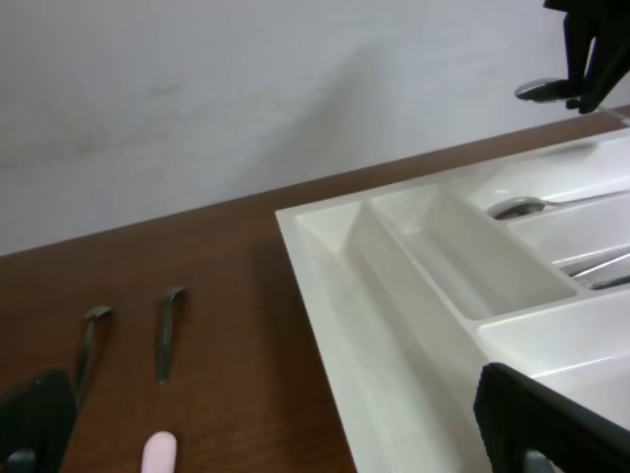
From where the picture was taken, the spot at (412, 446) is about 27 cm away.
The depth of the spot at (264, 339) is 36 cm.
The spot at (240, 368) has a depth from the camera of 33 cm.
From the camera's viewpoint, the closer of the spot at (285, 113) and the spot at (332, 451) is the spot at (332, 451).
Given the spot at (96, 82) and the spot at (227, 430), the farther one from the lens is the spot at (96, 82).
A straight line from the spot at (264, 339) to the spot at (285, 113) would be 35 cm long.
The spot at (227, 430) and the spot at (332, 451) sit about 7 cm from each other.
